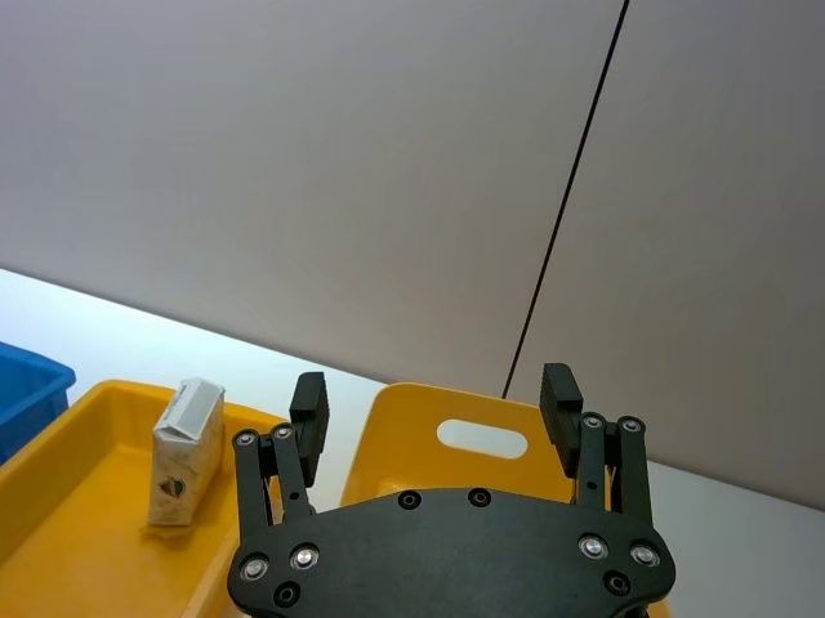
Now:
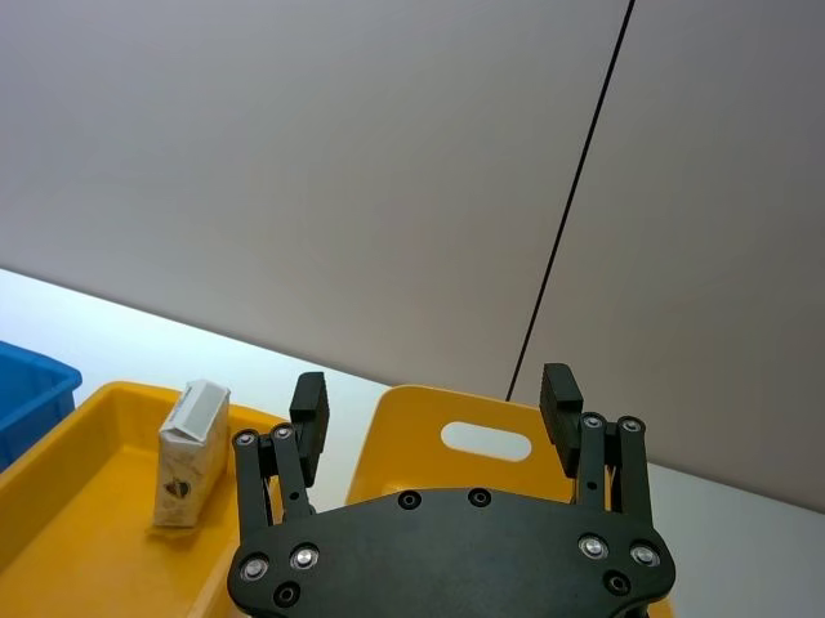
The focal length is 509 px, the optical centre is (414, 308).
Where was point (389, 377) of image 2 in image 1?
[386, 375]
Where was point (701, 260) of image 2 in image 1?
[698, 257]
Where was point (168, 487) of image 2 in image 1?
[162, 486]
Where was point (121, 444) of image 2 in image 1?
[116, 443]
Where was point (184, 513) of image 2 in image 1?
[179, 511]
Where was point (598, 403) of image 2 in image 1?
[595, 400]
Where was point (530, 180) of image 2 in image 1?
[526, 177]
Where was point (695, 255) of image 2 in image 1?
[691, 252]
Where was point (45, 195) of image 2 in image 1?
[38, 191]
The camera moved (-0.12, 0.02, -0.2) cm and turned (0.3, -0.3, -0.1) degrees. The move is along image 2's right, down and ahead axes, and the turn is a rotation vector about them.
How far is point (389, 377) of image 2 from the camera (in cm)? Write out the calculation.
Same point in image 1: (386, 375)
Lens distortion: small
Corrected for the turn = (386, 375) rotated by (-0.3, 0.3, 0.1) degrees = (389, 378)
Shift in y = 378 − 377 = 1 px, too small to triangulate
Depth by eye ≈ 62.2 cm
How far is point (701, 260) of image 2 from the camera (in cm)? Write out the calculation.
Same point in image 1: (698, 257)
Lens distortion: small
Corrected for the turn = (698, 257) rotated by (-0.3, 0.3, 0.1) degrees = (701, 260)
Shift in x = 701 − 701 = 0 px, too small to triangulate
Depth by eye ≈ 46.1 cm
